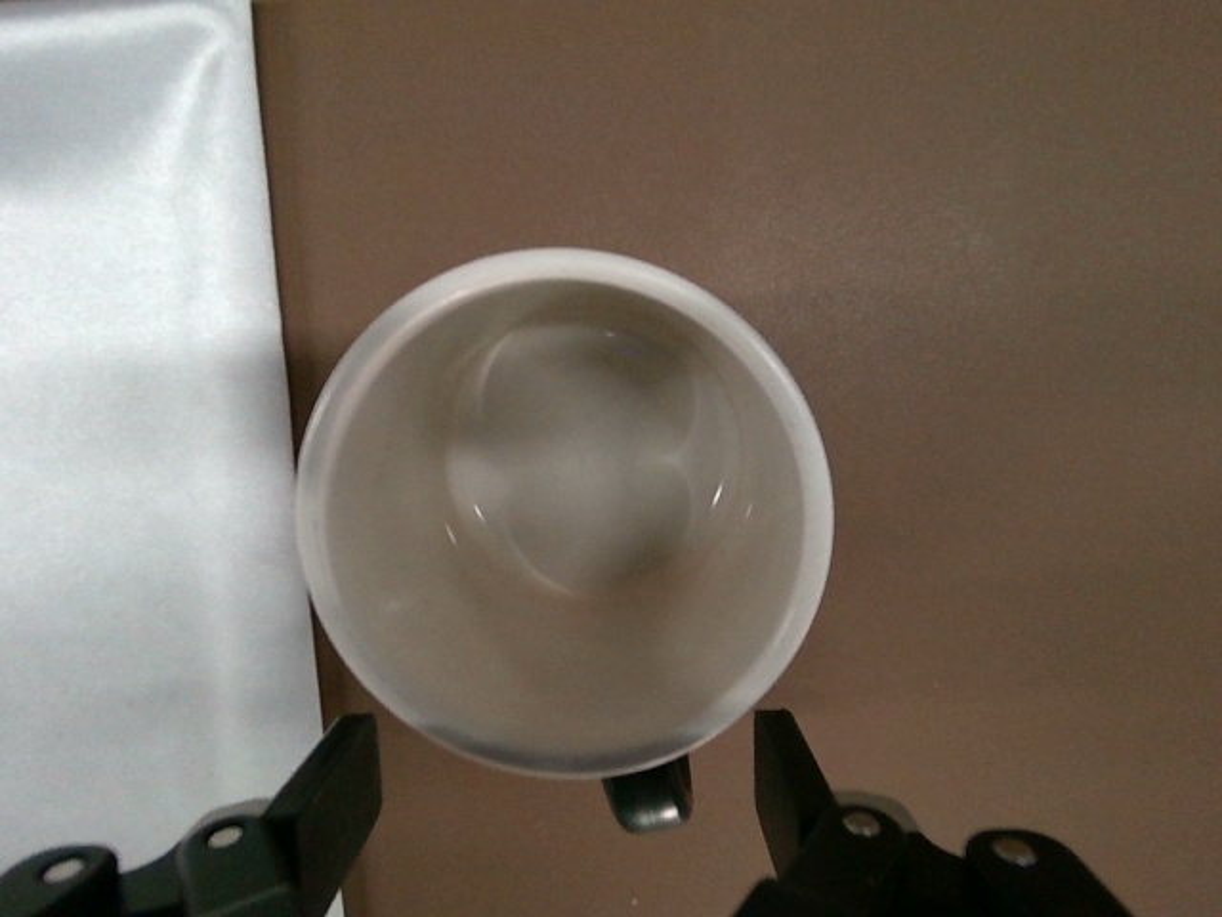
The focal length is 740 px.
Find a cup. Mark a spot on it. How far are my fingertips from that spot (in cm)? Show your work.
Where the fingertips would meet: at (566, 730), depth: about 16.4 cm
Cup: at (566, 486), depth: about 21.1 cm
Forward = object depth - fingertip depth = 21.1 - 16.4 = 4.7 cm
Right of the fingertips: about -0.3 cm
Down from the fingertips: about -5.3 cm
Straight-line distance = sqrt(forward^2 + right^2 + down^2) = sqrt(4.7^2 + (-0.3)^2 + (-5.3)^2) = 7.1 cm
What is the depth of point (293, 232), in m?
0.204
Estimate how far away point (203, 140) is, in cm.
20.0
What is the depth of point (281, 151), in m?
0.200
